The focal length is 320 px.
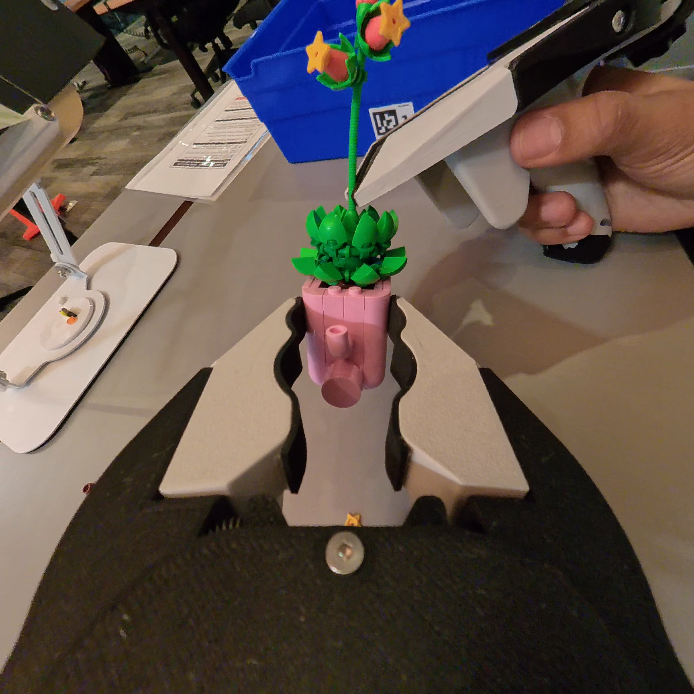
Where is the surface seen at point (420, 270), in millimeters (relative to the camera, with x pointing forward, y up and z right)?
(238, 58, 55)

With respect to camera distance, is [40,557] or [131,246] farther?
[131,246]

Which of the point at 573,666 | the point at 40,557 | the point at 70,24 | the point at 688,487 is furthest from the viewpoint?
the point at 70,24

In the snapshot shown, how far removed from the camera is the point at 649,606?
1.95 inches

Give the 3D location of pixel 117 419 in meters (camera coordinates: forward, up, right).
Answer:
(0.266, -0.057, -0.184)

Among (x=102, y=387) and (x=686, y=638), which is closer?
(x=686, y=638)

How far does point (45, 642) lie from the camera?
4.7 centimetres

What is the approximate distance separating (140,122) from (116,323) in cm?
347.6

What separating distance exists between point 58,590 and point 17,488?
1.031ft

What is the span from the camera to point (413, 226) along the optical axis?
260mm

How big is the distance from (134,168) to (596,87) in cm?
292.6

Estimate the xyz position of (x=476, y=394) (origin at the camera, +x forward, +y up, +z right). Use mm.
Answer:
(85, -12, 34)

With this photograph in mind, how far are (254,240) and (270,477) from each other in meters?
0.294

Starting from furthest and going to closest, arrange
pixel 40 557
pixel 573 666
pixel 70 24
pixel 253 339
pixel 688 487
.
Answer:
1. pixel 70 24
2. pixel 40 557
3. pixel 688 487
4. pixel 253 339
5. pixel 573 666

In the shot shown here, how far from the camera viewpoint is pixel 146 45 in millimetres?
3836

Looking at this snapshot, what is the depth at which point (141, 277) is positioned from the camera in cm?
34.6

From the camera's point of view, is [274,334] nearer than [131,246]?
Yes

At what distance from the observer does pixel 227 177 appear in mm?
397

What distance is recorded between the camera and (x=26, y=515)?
0.820ft

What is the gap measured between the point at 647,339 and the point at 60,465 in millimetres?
408

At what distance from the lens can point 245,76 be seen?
0.299 m

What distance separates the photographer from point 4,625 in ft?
0.705

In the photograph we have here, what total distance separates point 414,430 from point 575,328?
161 millimetres
